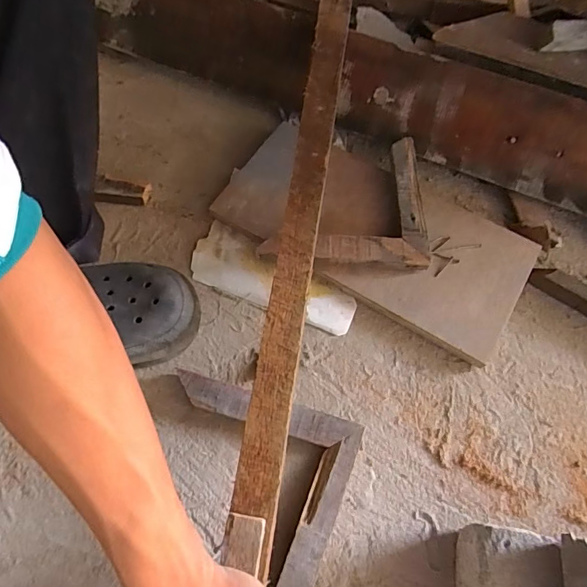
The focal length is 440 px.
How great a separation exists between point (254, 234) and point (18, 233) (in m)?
0.35

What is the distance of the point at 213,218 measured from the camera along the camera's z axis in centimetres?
55.9

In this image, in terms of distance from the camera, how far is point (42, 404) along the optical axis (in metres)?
0.23

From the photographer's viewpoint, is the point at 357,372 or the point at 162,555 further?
the point at 357,372

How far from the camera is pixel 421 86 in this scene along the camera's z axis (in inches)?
22.53

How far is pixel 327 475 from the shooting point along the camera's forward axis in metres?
0.42

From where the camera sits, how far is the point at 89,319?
239 millimetres

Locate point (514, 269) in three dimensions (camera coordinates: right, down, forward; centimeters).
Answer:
(26.1, -2.8, 51.6)

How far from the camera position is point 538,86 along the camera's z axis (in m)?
0.54

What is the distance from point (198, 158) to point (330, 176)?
19.0 cm

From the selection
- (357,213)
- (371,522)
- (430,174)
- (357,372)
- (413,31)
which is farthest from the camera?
(413,31)

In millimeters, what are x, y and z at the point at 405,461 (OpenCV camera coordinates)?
(114, 172, 448)

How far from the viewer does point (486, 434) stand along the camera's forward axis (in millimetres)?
461

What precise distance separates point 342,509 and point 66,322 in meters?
0.32

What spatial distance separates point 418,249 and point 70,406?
0.39 metres

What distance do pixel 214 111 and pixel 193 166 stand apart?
4.17 inches

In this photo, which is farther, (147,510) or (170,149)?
(170,149)

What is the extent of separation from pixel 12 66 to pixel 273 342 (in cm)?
28.1

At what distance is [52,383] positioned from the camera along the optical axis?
0.729ft

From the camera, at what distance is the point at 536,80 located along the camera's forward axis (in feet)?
1.77

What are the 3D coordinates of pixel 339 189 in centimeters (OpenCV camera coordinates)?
(6.0, -13.4, 56.7)

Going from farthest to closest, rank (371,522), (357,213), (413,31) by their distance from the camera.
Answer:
(413,31)
(357,213)
(371,522)

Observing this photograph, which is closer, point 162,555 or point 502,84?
point 162,555
